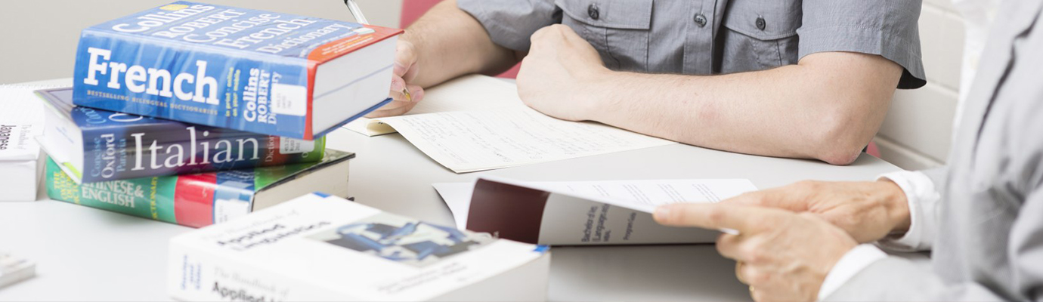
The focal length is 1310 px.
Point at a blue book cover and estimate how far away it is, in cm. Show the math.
Pixel: (156, 144)
Opposite edges: (38, 137), (320, 158)
Apparent size = sqrt((320 - 38)^2 + (158 - 137)^2) = 283 px
Physical size ≈ 21.5 cm
Depth = focal length * physical size / apparent size = 1310 * 21.5 / 283 = 99.5 cm
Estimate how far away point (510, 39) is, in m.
1.697
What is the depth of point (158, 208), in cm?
101.5
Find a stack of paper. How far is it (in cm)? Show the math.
Pixel: (499, 129)
Opposite edges: (348, 126), (671, 142)
Apparent size = sqrt((671 - 348)^2 + (142 - 126)^2) = 323 px
Physical size ≈ 32.6 cm
Depth = focal length * physical size / apparent size = 1310 * 32.6 / 323 = 132.2 cm
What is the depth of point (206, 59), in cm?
99.0
